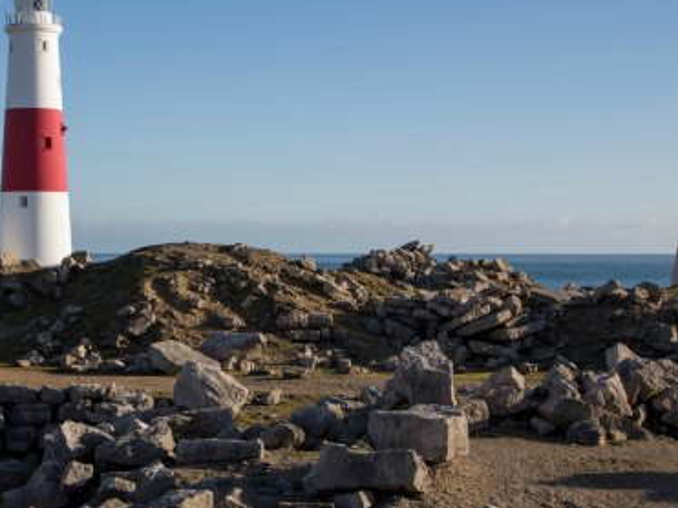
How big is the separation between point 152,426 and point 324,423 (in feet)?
7.88

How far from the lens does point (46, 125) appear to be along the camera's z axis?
42941mm

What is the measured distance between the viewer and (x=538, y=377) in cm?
2442

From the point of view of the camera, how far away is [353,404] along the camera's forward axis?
59.6ft

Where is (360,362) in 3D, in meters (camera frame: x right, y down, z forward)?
(0.48, 2.42, 26.90)

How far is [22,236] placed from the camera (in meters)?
42.5

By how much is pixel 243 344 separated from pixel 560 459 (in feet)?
37.3

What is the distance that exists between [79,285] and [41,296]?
1104 millimetres

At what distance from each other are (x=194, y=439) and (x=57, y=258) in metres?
28.2

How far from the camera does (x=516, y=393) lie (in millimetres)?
17482

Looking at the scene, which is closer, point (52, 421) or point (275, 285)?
point (52, 421)

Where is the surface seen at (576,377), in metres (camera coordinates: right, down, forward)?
(3.70, 1.95, 19.35)

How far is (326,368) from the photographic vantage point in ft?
83.6

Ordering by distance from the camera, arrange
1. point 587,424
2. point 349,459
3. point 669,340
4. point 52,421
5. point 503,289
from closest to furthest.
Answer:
point 349,459 < point 587,424 < point 52,421 < point 669,340 < point 503,289

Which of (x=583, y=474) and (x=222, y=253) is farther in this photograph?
(x=222, y=253)

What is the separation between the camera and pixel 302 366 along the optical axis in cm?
2509

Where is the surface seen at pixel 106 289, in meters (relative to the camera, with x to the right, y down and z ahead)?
(-5.89, 0.90, 30.23)

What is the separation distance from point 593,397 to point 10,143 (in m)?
30.6

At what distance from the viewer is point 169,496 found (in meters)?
13.1

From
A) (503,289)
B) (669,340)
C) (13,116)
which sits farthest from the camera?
(13,116)

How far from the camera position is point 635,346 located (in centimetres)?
2696

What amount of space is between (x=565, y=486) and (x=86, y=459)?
6.28 meters

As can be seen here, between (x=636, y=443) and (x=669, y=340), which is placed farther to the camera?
(x=669, y=340)
